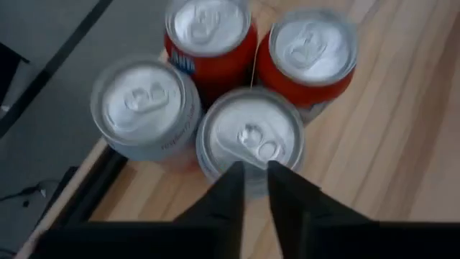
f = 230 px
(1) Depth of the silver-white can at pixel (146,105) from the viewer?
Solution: 12.6 centimeters
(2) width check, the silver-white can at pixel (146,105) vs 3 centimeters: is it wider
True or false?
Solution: true
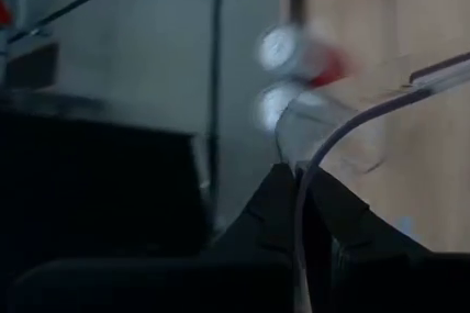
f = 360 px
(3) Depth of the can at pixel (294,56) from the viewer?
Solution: 40.8 centimeters
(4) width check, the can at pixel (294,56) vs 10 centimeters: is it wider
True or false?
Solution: false
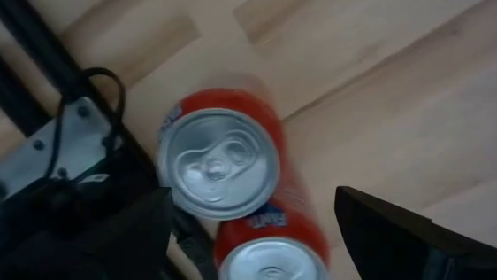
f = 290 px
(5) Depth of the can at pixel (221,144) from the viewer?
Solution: 12.9 centimeters
